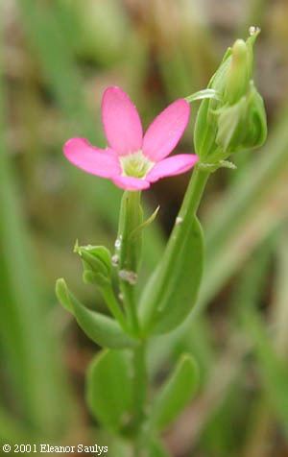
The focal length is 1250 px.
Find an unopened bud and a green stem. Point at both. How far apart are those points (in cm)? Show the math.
Unopened bud: pixel (95, 263), depth ≈ 10.2 cm
Green stem: pixel (130, 252), depth ≈ 10.3 cm
Offset across the image ≈ 0.3 cm
Depth offset = 10.3 - 10.2 = 0.1 cm
Total distance = √(offset across the image² + depth offset²) = √(0.3² + 0.1²) = 0.3 cm
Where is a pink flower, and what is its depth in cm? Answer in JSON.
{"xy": [132, 144], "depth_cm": 10.1}
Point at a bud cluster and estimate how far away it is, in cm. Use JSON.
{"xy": [231, 108], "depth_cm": 9.5}
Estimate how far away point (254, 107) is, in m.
0.095
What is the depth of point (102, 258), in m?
0.102
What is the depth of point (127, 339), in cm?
10.9
